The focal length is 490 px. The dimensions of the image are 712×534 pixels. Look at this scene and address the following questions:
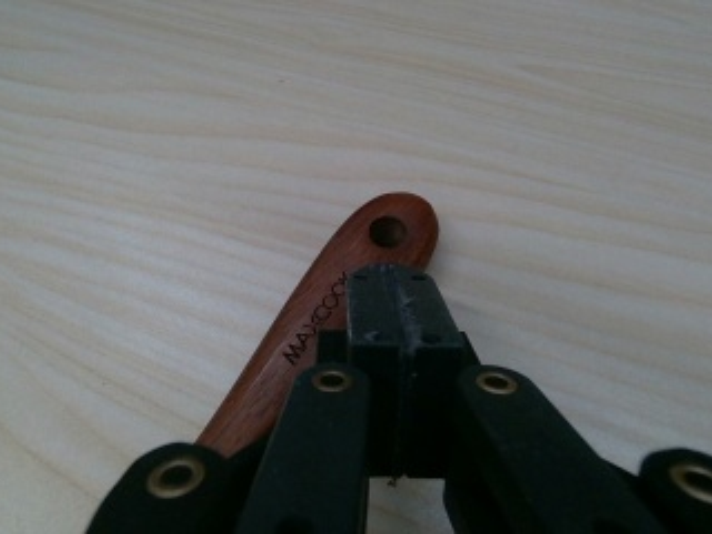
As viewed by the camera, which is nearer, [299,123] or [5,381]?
[5,381]

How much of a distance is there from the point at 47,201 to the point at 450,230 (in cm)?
12.3

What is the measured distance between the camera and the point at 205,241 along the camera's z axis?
0.453ft

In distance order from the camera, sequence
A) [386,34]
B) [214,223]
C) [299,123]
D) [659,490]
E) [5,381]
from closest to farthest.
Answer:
[659,490] < [5,381] < [214,223] < [299,123] < [386,34]

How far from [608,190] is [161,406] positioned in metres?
0.140

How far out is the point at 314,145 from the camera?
16.0 centimetres

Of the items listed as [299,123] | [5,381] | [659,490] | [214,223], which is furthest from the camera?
[299,123]

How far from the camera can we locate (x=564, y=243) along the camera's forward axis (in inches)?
5.45

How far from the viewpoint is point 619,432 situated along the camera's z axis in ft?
0.361

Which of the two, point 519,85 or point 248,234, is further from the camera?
point 519,85

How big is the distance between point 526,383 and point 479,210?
8.3 centimetres

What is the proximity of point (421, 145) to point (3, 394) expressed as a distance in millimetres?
136

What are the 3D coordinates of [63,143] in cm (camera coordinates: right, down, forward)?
(-10.0, -4.2, 16.0)

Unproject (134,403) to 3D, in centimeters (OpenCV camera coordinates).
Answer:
(-5.2, 3.2, 11.2)

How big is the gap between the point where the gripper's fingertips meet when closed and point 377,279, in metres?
0.020

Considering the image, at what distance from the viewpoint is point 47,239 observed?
5.43 inches

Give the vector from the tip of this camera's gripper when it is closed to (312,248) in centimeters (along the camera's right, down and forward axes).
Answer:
(-1.7, -1.2, 2.4)

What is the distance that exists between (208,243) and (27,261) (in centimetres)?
5.1

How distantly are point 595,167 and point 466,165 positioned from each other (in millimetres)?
40

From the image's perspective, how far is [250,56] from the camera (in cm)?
18.7

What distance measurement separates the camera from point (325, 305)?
95mm

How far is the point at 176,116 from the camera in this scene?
0.167m

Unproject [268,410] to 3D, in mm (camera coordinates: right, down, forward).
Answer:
(-16, 26, 86)

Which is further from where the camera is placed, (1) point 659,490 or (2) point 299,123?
(2) point 299,123

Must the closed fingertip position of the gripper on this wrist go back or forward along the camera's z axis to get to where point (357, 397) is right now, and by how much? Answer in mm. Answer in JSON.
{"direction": "back", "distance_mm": 46}

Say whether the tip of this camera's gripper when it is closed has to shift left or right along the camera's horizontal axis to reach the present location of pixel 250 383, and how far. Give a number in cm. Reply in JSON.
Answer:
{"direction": "left", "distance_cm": 2.4}

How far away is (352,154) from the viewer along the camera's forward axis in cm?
15.8
